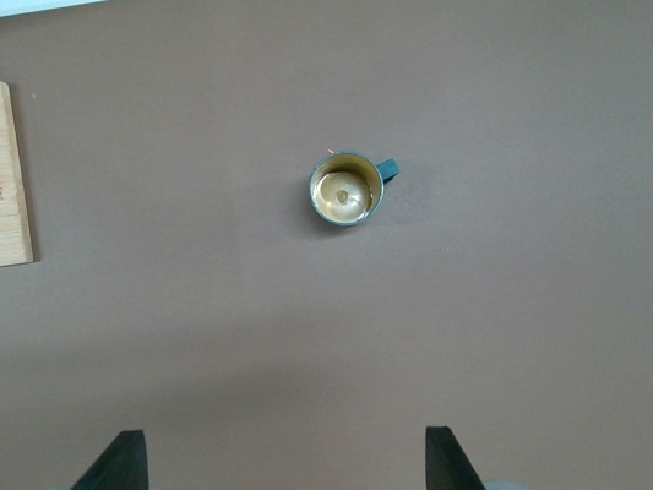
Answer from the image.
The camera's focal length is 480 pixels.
What's the camera's distance to the spot at [397, 61]? Use m. Roughly is fine. Digits only. 0.62
Depth estimate for the spot at [603, 429], please. Use m. Roughly is fine. Digits only. 0.61
Could you estimate how far the spot at [485, 461] is from the camera? Use m. Roughly is fine. Digits only. 0.62
Is the separation between the spot at [630, 297] and the camera under 1 m? yes
How far away from the viewer does the spot at [61, 99] sit? Use m. Roughly is fine. Digits only. 0.63
What's the distance to the spot at [4, 99] from the camera position? Use m. Roughly is fine. Digits only. 0.62
distance the spot at [485, 461] and the spot at [603, 429]
Use m. Roughly is fine. Digits only. 0.16
Estimate depth: the spot at [627, 271]. Use m. Roughly is fine. Digits only. 0.61
